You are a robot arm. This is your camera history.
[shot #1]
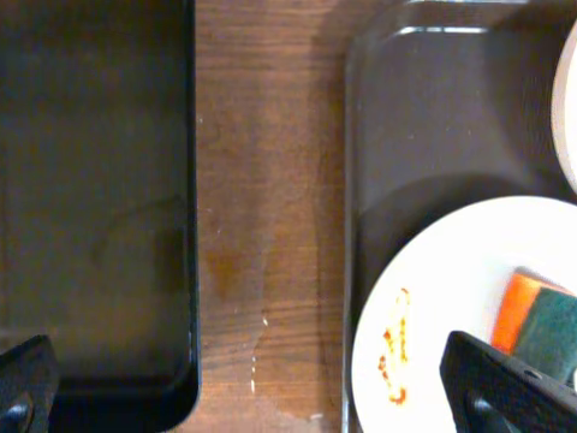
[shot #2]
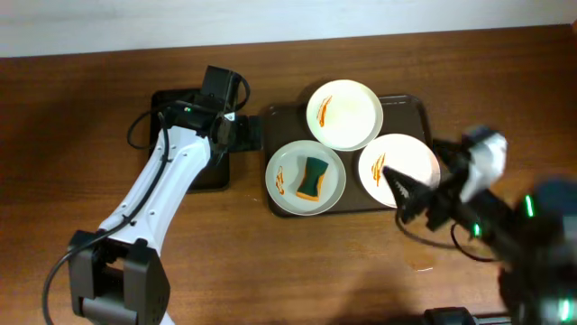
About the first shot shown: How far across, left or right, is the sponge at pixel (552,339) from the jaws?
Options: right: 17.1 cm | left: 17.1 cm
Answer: right: 17.1 cm
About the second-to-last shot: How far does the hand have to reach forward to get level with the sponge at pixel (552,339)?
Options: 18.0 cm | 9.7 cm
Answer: 9.7 cm
